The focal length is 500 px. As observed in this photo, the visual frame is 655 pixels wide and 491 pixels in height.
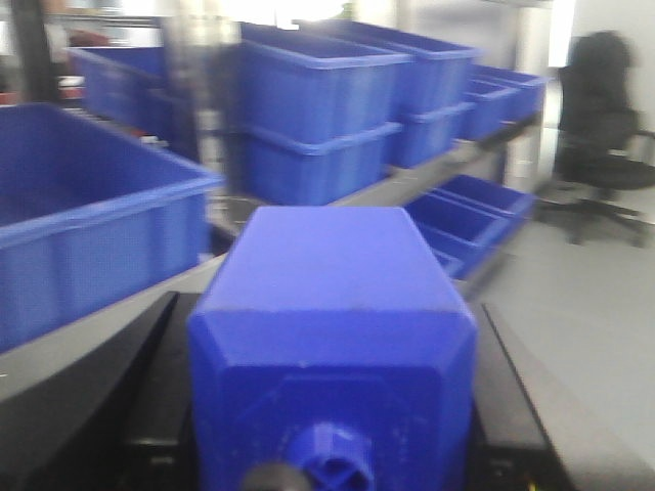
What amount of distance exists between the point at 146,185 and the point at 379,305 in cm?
86.9

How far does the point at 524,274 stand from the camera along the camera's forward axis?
263.2 centimetres

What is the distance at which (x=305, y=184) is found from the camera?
3.212ft

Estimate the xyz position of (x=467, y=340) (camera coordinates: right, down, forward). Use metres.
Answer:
(0.023, 0.018, 0.077)

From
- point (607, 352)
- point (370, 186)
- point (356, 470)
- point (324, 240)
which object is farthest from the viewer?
point (607, 352)

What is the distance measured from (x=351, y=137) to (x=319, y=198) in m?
0.141

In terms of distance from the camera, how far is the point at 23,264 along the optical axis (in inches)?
22.83

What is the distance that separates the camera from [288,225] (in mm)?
117

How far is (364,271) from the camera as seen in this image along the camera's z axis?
0.095 metres

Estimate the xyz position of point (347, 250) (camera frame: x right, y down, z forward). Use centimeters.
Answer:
(0.7, 0.6, 10.6)

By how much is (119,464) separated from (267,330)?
0.031m

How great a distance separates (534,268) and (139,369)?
2.900 m

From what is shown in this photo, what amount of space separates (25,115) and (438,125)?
94.2 cm

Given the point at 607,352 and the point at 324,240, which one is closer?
the point at 324,240

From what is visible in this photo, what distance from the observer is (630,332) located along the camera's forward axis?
2.215 m

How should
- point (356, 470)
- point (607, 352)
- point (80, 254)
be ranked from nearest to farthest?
point (356, 470) < point (80, 254) < point (607, 352)

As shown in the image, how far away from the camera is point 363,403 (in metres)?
0.073

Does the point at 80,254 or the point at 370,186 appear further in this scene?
the point at 370,186

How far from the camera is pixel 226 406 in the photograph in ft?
0.239

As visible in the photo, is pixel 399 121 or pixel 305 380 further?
pixel 399 121

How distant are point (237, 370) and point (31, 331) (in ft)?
2.135

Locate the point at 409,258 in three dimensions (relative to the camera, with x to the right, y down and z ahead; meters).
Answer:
(0.018, 0.007, 0.099)

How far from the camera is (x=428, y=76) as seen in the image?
1.172 meters
